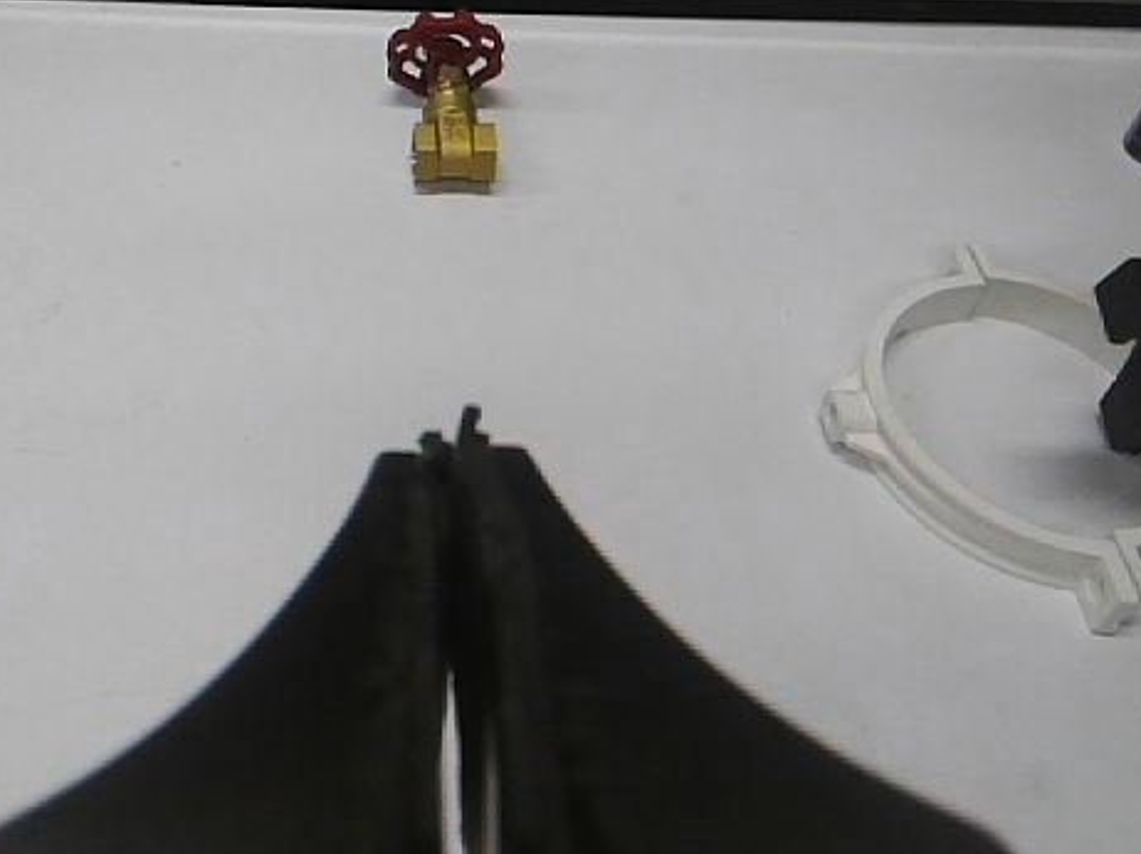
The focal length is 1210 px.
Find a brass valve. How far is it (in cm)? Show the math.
Pixel: (445, 58)
Edges: (445, 16), (445, 186)
Apparent size = 186 - 16 = 170 px
True size ≈ 7.5 cm
Depth = focal length × true size / apparent size = 1210 × 7.5 / 170 = 53.4 cm
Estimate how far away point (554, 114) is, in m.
0.547
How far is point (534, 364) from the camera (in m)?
0.441
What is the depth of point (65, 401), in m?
0.413
